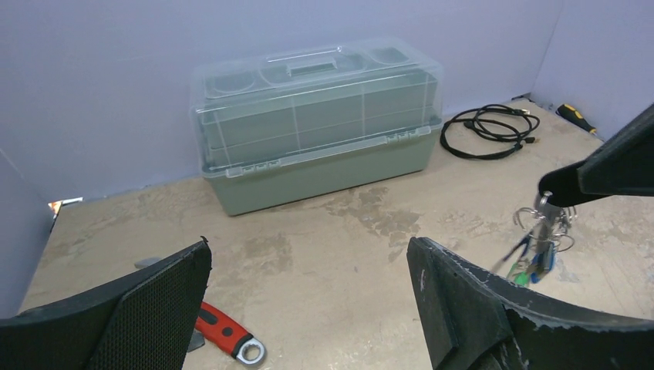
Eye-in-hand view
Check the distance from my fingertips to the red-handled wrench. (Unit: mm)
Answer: 339
